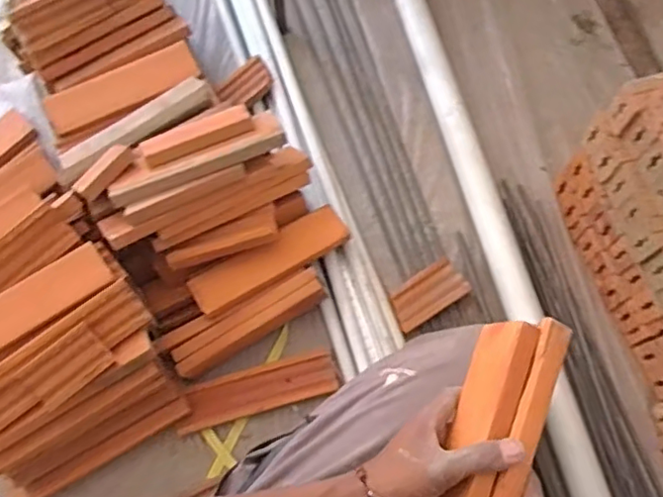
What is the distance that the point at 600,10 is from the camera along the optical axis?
104.9cm

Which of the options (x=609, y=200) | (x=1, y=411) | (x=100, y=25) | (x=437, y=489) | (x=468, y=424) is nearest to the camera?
(x=437, y=489)

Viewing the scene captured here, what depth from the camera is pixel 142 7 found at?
38.23 inches

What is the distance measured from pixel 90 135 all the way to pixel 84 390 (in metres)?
0.40

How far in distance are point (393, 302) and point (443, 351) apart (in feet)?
0.58

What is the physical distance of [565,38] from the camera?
3.385ft

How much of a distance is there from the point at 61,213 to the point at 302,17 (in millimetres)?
567

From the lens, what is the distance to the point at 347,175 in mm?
969

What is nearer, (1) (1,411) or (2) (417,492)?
(2) (417,492)

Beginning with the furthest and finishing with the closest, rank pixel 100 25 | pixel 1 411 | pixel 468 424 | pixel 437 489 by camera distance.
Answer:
pixel 100 25
pixel 1 411
pixel 468 424
pixel 437 489

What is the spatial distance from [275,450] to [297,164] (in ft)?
1.28

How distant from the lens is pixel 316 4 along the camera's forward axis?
109.5 centimetres

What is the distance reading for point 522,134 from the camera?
3.231ft

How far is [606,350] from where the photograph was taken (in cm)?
83.5

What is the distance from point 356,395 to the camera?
649 mm

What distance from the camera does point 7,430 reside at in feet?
2.31

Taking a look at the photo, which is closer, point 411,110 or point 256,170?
point 256,170

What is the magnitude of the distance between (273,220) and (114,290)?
23.1 cm

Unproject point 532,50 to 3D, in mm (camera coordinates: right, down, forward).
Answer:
(345, -338, 1031)

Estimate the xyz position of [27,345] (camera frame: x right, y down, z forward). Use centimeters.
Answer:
(-35.7, 11.3, 70.6)

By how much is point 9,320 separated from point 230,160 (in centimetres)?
32.5

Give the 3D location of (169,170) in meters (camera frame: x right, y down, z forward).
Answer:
(-0.207, -0.100, 0.770)

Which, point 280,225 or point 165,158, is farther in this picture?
point 280,225
